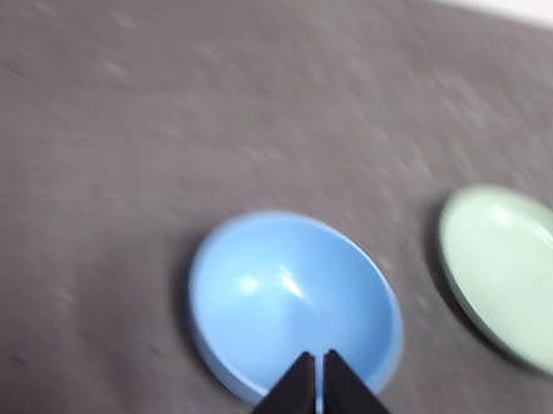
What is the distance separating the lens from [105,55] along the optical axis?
1.641 feet

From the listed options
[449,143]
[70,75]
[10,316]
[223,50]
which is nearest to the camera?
[10,316]

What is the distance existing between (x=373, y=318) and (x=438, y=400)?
8.6 cm

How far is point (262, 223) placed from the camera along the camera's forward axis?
37.6cm

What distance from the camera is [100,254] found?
1.246 ft

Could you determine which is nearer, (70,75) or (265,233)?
(265,233)

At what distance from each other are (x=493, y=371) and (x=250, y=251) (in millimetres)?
223

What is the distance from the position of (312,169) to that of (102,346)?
24.4cm

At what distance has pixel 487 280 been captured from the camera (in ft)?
1.630

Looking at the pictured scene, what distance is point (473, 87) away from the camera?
2.383ft

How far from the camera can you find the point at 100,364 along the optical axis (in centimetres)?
33.4

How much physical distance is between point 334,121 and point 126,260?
0.269 meters

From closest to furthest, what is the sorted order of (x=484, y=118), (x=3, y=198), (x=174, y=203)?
(x=3, y=198), (x=174, y=203), (x=484, y=118)

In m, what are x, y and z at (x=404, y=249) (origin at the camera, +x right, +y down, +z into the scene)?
(0.112, 0.037, 0.489)

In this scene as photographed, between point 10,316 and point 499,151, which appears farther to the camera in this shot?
point 499,151

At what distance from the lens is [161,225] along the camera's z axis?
411 millimetres

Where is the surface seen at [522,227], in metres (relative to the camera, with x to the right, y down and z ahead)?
(0.247, 0.021, 0.556)

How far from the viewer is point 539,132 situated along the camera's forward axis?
2.361ft

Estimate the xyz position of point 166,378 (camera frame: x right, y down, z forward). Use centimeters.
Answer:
(-6.6, 10.2, 34.2)

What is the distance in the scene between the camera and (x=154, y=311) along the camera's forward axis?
0.367m

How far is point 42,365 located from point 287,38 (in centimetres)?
43.2

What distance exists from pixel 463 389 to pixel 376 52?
16.60 inches

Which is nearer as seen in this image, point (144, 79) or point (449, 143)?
point (144, 79)
